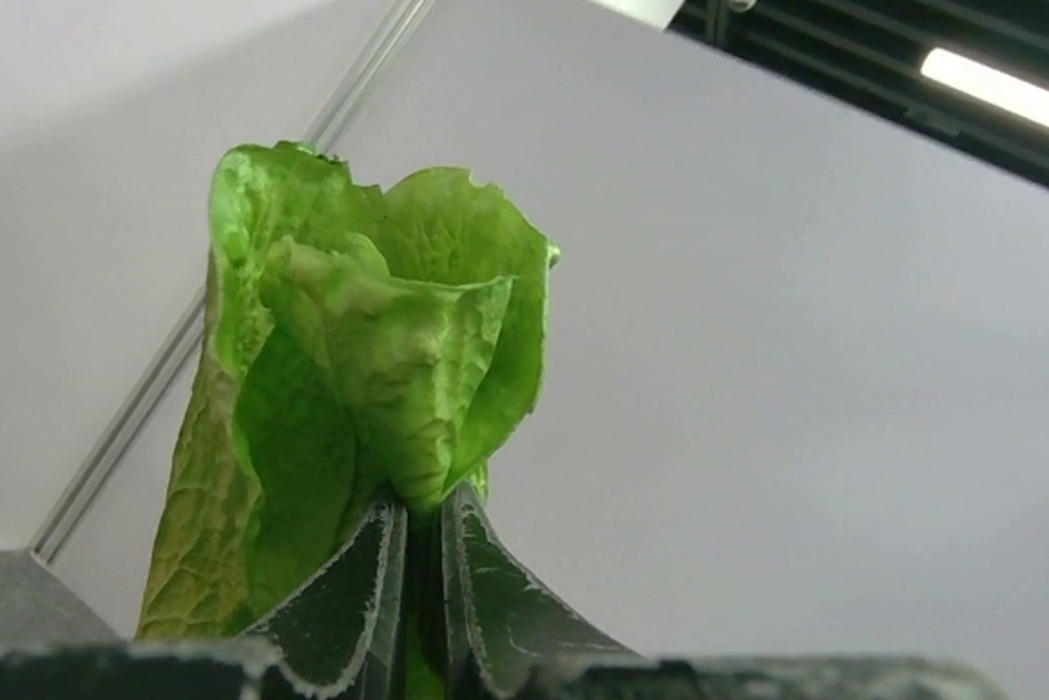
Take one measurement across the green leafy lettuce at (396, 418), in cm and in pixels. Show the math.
True size ≈ 5.4 cm
Opposite edges: (195, 386), (506, 437)
Apparent size = √((506 − 195)² + (437 − 386)²) = 315 px
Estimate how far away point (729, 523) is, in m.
0.777
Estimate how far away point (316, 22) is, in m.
0.880
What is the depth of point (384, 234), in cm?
14.6
